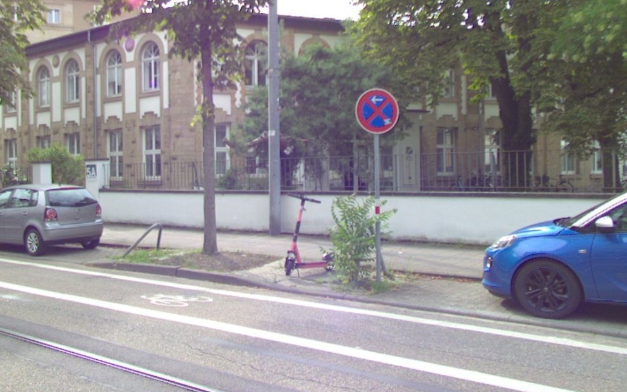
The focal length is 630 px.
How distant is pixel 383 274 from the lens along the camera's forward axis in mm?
9962

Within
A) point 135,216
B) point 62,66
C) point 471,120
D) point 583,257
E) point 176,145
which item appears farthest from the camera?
point 471,120

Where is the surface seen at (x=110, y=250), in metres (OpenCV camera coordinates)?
(-4.48, 1.18, 13.49)

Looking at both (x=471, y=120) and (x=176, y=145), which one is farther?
(x=471, y=120)

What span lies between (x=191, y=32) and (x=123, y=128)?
1720 centimetres

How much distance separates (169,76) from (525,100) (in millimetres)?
13064

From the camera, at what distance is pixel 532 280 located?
283 inches

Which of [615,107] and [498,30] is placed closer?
[615,107]

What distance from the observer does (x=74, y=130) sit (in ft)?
93.3

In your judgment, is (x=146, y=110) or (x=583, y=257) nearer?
(x=583, y=257)

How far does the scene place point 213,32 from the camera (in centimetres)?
1079

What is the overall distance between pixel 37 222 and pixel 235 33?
560 centimetres

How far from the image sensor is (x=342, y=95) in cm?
2036

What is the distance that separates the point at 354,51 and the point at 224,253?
37.7ft

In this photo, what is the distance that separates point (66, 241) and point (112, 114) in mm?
15813

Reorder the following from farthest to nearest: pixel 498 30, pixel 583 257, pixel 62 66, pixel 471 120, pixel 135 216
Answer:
pixel 471 120
pixel 62 66
pixel 498 30
pixel 135 216
pixel 583 257

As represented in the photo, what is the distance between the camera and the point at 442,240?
12.9 m

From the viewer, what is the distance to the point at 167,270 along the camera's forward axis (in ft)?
33.0

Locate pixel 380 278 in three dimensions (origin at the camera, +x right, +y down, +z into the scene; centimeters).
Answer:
(91, 114, 935)

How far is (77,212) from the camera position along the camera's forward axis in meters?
12.6

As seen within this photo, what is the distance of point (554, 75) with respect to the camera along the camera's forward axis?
20.8 metres

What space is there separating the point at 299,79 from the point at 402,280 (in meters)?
12.9

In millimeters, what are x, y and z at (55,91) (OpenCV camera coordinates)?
(-12673, -4950, 29280)
